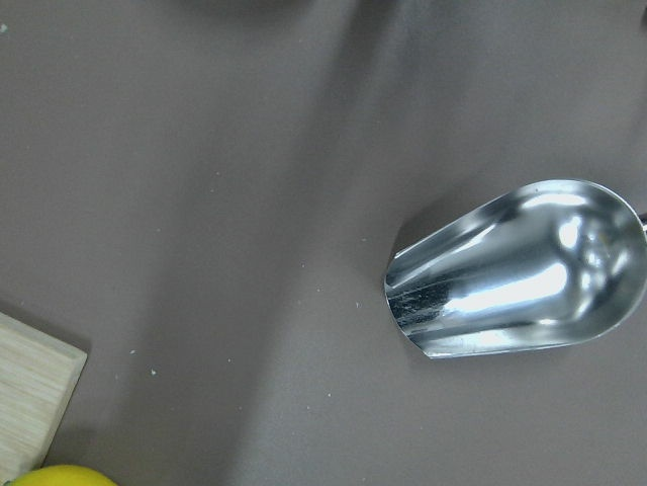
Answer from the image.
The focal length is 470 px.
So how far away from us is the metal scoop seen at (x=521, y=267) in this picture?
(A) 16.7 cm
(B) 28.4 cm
(B) 28.4 cm
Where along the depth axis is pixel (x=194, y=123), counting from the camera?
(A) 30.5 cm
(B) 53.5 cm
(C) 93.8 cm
(A) 30.5 cm
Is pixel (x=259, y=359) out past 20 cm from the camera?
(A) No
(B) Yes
(B) Yes
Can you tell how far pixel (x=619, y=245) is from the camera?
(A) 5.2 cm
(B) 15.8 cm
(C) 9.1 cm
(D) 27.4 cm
(D) 27.4 cm
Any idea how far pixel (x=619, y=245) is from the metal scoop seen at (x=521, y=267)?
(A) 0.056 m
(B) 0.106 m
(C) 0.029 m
(A) 0.056 m
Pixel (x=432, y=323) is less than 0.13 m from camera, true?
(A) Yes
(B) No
(B) No
